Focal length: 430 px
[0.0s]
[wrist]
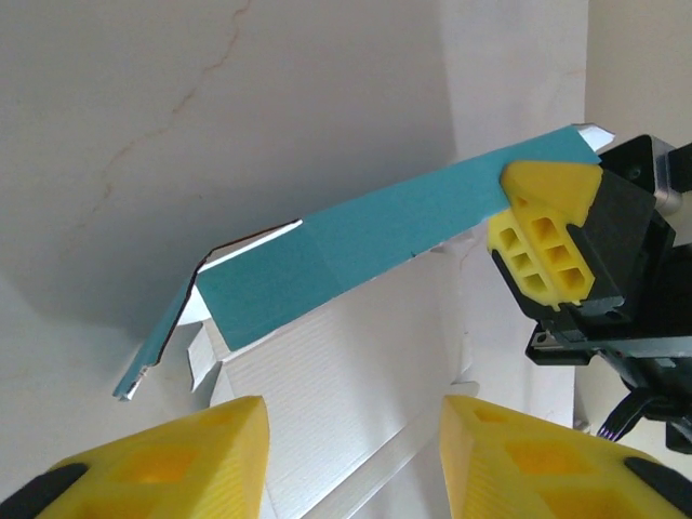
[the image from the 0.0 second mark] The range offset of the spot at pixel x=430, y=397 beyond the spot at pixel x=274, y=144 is 117 mm.
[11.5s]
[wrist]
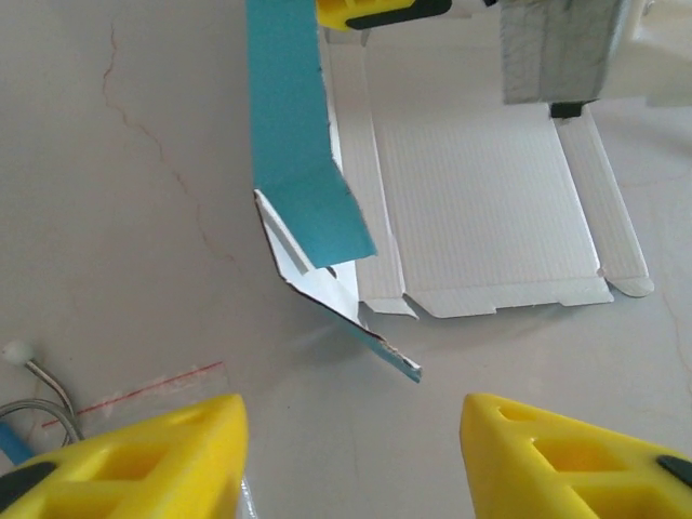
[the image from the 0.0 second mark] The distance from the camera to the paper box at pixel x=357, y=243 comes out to 141 mm.
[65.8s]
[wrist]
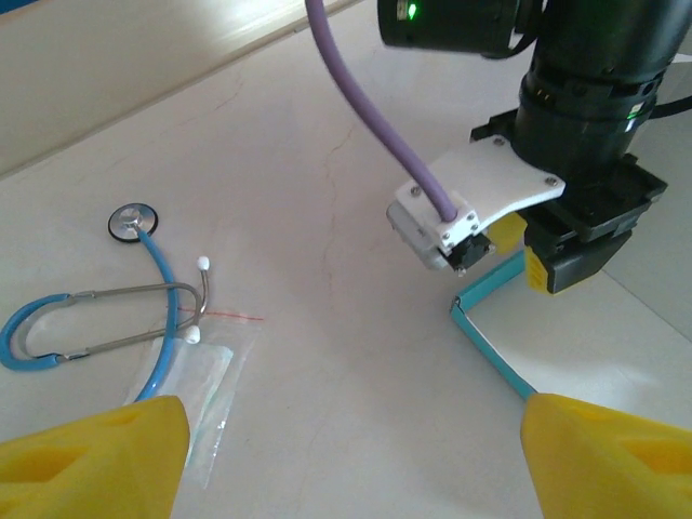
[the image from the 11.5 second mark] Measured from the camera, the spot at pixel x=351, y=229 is 131 mm away.
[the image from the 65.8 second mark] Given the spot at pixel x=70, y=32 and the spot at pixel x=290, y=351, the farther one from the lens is the spot at pixel x=70, y=32.
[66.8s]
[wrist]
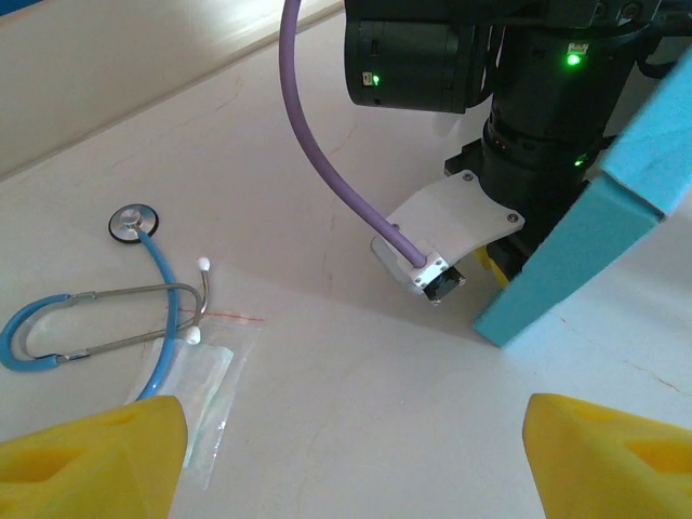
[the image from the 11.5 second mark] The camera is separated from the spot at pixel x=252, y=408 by 218 mm.
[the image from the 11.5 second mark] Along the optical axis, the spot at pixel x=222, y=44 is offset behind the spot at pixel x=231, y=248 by 52 mm.
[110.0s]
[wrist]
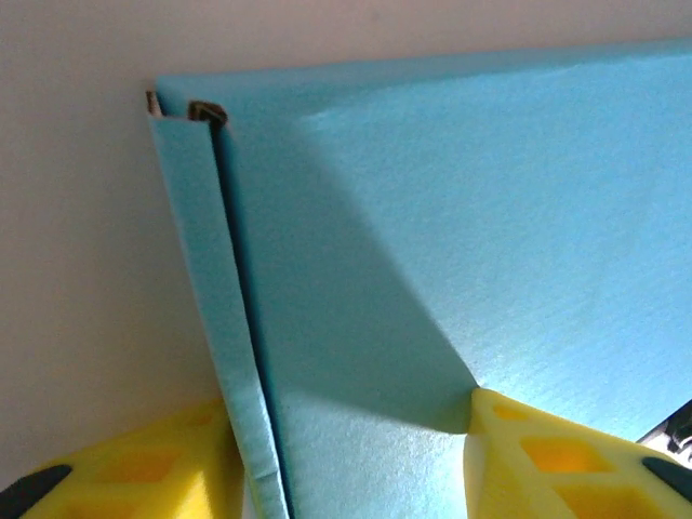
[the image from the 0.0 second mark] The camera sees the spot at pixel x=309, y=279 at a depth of 132 mm.
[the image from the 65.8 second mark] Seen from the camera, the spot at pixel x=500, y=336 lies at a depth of 321 mm.
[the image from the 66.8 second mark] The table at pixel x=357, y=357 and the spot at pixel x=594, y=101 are 224 mm apart.
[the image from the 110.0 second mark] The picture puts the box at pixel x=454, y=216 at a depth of 79 mm.
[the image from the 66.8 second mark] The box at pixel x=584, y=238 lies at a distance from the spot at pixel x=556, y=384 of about 156 mm.
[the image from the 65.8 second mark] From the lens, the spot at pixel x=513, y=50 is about 187 mm away.
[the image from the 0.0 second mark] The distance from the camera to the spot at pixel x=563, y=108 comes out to 495 mm.
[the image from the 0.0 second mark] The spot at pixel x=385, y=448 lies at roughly 332 mm from the camera.
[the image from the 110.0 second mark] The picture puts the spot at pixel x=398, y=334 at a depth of 84 mm.
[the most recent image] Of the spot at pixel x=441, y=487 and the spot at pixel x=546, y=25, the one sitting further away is the spot at pixel x=441, y=487.
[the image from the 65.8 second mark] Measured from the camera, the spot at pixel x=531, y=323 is 324 mm away.
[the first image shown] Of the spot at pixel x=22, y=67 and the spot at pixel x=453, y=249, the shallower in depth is the spot at pixel x=22, y=67.
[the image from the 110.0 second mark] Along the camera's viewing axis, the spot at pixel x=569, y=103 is 83 mm out.
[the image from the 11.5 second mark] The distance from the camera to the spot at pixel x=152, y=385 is 218 mm.
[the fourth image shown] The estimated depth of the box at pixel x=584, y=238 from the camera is 184 mm.
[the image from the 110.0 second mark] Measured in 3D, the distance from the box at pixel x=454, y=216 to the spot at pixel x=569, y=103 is 33 mm.
